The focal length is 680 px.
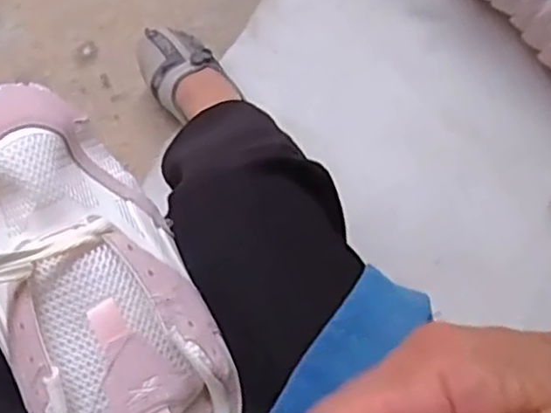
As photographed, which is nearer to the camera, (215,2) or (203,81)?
(203,81)

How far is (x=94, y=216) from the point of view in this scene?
0.349 metres

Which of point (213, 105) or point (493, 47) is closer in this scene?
point (213, 105)

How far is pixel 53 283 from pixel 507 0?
723 mm

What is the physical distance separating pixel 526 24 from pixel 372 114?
20.2 centimetres

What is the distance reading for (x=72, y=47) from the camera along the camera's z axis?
89.9 cm

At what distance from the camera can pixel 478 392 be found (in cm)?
19.5

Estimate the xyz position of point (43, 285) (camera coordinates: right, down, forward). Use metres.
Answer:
(-0.117, 0.040, 0.331)

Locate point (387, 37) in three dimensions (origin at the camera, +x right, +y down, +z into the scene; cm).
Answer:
(14.2, -22.1, 93.8)

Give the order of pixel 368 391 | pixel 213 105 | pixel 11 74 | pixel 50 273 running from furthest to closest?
pixel 11 74, pixel 213 105, pixel 50 273, pixel 368 391

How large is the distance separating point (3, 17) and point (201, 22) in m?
0.279

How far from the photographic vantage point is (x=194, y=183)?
0.422m

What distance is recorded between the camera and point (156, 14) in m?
0.923

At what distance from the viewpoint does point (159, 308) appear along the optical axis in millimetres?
340

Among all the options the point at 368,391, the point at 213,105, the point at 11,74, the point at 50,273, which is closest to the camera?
the point at 368,391

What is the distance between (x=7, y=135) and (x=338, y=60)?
65.9 centimetres

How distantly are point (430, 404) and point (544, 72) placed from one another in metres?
0.817

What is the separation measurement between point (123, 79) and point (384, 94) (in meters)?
0.343

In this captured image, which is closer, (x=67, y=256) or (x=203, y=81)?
(x=67, y=256)

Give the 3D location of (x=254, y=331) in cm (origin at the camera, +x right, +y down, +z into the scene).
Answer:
(-1.2, 6.9, 38.0)

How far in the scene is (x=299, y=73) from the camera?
36.51 inches

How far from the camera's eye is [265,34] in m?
0.930

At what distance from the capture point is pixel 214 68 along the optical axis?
818 millimetres
